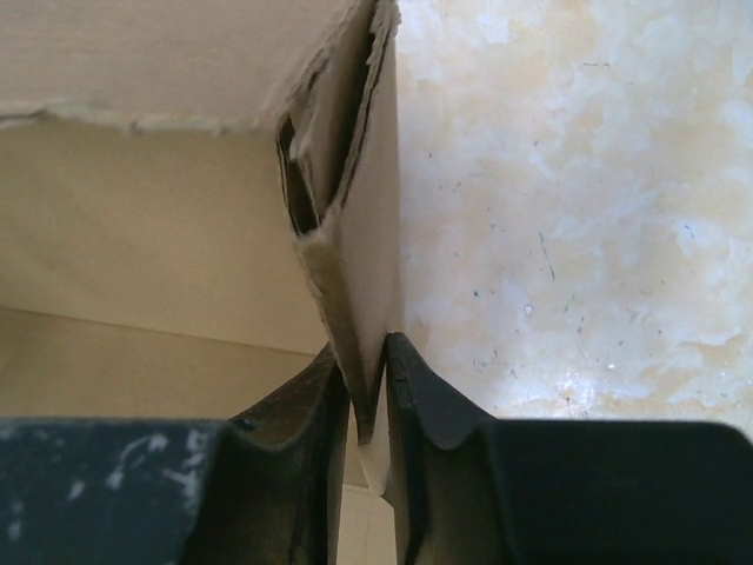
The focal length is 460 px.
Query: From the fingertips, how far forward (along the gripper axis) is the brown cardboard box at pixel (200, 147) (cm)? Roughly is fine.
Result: 7cm
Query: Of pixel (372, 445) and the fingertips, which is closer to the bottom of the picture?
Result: pixel (372, 445)
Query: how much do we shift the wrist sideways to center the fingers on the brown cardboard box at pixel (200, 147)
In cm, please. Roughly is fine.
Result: 6cm to the left
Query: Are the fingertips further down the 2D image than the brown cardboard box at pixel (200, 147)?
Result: yes
